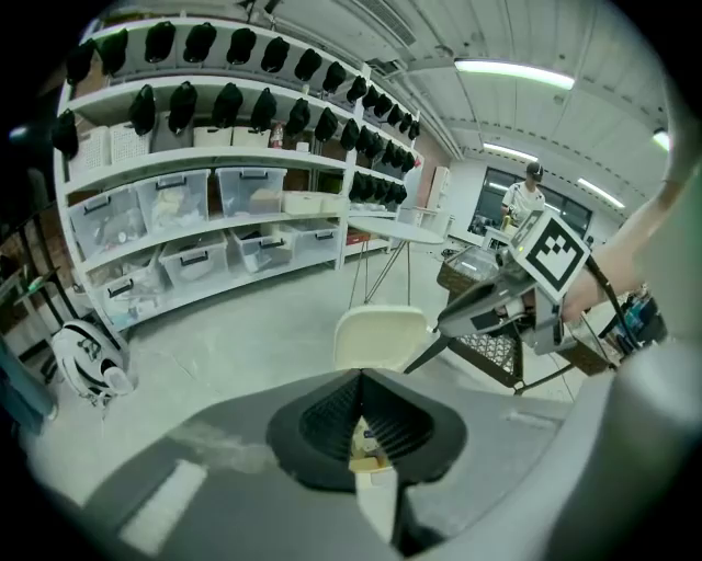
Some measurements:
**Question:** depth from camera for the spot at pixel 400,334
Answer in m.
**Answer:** 0.347 meters.

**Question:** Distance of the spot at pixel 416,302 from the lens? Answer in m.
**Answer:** 1.438 meters.

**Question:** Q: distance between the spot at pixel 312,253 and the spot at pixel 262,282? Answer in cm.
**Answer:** 50.0 centimeters.

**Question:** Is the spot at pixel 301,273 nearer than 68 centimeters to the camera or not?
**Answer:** No.

